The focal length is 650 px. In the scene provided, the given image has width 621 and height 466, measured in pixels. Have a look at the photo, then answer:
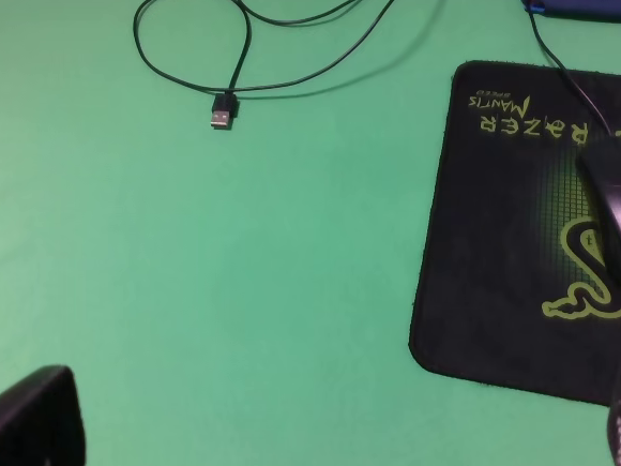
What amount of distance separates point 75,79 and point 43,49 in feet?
0.155

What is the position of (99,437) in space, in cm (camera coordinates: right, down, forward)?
(-11.3, 11.0, 35.1)

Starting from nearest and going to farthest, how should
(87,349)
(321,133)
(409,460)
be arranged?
(409,460) < (87,349) < (321,133)

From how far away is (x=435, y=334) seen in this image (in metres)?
0.368

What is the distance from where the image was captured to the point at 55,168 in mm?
457

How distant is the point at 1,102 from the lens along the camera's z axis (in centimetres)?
49.5

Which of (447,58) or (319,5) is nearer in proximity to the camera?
(447,58)

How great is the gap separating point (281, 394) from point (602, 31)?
369mm

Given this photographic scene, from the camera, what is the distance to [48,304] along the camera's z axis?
39.9 cm

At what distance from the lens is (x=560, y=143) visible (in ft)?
1.443

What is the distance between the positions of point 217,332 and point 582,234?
0.229 metres

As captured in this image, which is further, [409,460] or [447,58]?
[447,58]

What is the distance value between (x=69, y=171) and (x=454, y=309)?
0.906 feet

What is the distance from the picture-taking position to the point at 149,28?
530 millimetres

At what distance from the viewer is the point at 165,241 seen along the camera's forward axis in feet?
1.371

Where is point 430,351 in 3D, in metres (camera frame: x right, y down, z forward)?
(0.068, 0.067, 0.362)

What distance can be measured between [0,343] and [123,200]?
116mm

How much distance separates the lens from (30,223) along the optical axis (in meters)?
0.433

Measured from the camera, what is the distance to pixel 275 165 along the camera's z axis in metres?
0.447

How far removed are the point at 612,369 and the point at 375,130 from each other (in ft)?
0.712

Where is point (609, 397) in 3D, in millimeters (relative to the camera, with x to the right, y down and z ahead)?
(158, 87, 342)

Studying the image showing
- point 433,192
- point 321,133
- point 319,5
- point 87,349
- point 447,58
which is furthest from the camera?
point 319,5

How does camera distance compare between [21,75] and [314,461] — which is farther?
[21,75]
